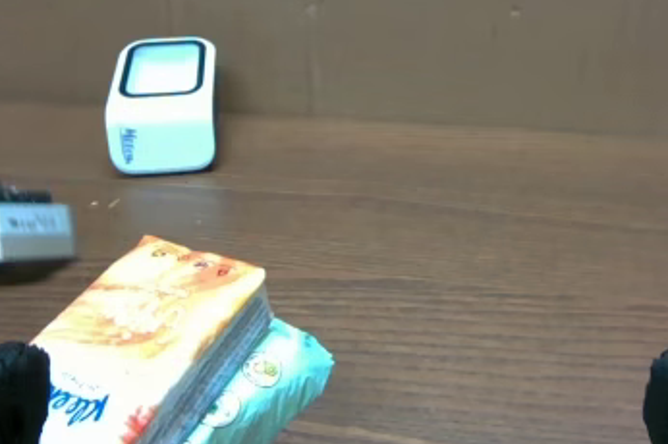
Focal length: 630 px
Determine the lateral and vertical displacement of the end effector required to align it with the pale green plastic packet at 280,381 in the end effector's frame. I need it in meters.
left: 0.022, down: 0.078
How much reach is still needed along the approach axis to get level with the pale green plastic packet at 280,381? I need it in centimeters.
7.8
